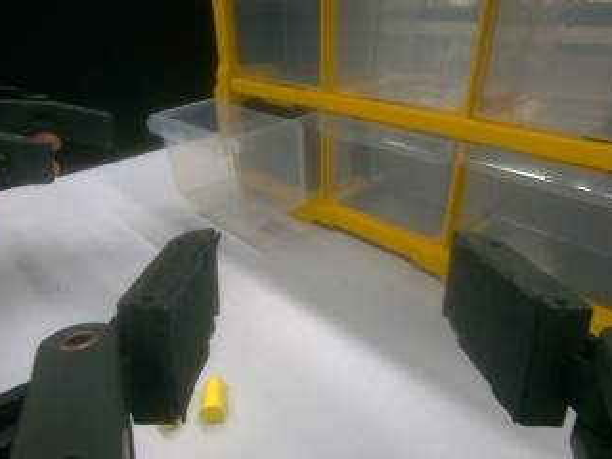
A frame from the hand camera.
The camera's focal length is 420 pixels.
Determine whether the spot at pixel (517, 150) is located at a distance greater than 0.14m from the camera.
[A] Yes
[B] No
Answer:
[A] Yes
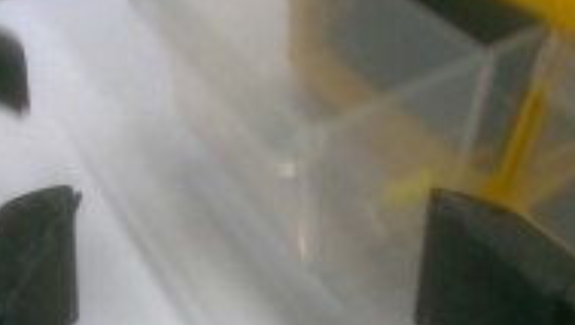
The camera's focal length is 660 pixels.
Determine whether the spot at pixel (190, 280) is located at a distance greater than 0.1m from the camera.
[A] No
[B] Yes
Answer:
[B] Yes
